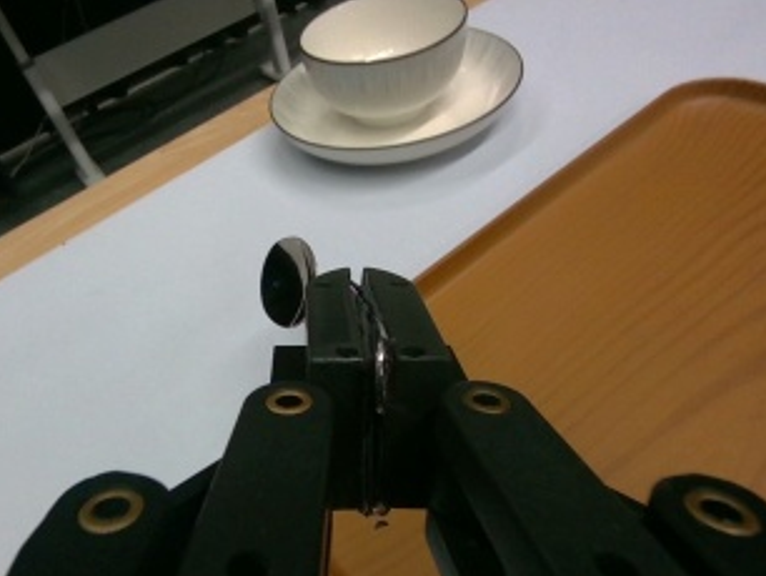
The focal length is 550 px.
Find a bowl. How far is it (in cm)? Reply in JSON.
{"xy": [384, 41], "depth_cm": 41.2}
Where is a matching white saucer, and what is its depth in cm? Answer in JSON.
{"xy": [299, 121], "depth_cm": 41.4}
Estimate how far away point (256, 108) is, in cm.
52.4
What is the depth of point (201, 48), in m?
2.205
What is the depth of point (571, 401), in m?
0.230
